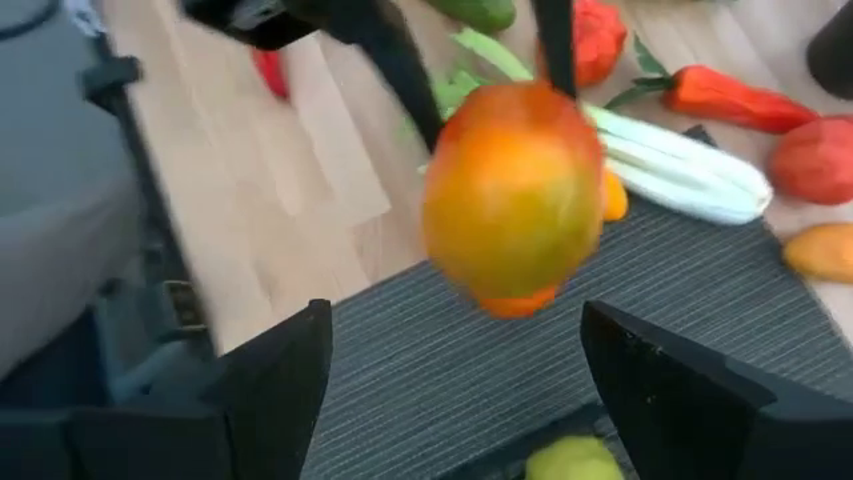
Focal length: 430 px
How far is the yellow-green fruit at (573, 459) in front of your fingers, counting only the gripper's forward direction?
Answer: Approximately 139 millimetres.
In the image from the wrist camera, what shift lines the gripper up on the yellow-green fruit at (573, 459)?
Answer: 98 millimetres right / 198 millimetres down.
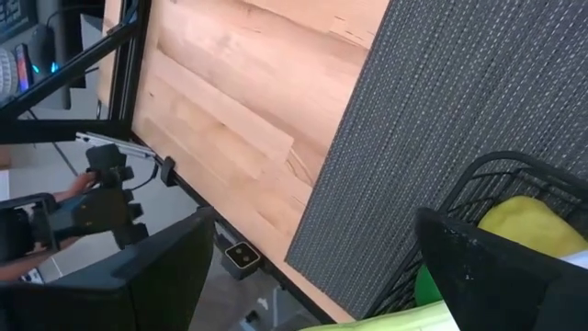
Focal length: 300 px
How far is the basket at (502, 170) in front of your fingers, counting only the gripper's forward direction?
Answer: Approximately 165 millimetres.
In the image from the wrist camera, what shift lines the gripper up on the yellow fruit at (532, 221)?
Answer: 172 millimetres right / 61 millimetres down.
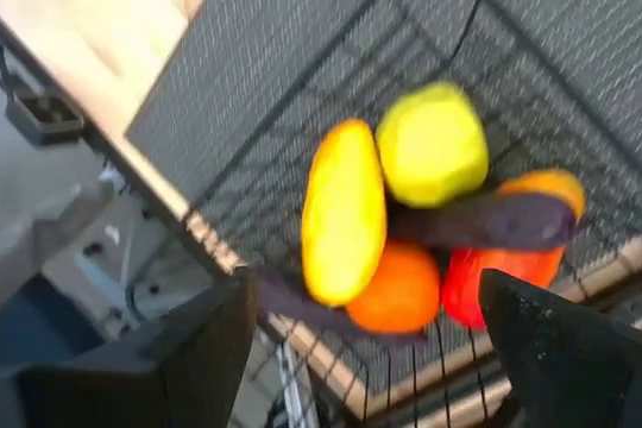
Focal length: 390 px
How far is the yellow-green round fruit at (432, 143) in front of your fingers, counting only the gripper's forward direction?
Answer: Approximately 130 millimetres.
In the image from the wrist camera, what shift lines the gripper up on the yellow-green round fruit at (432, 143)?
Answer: 45 millimetres right / 17 millimetres up.
